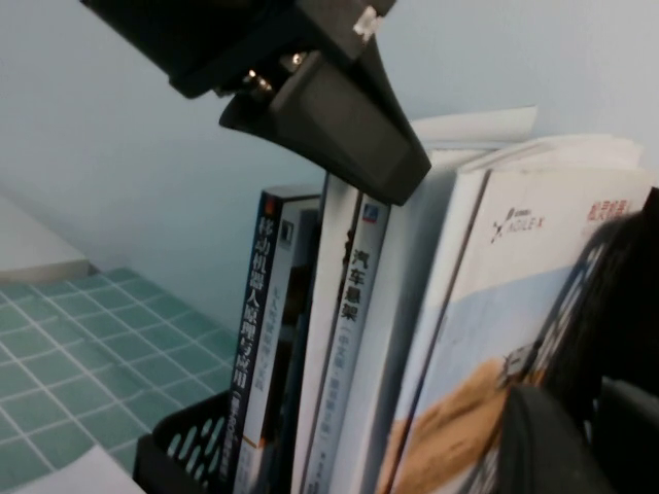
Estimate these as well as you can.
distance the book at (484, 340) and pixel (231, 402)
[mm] It comes to 144 mm.
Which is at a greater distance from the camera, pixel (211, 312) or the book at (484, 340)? Probably pixel (211, 312).
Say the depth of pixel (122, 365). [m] That's 0.606 m.
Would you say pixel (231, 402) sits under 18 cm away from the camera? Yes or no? no
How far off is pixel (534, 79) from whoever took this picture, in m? Around 0.464 m.
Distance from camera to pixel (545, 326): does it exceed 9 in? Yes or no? yes
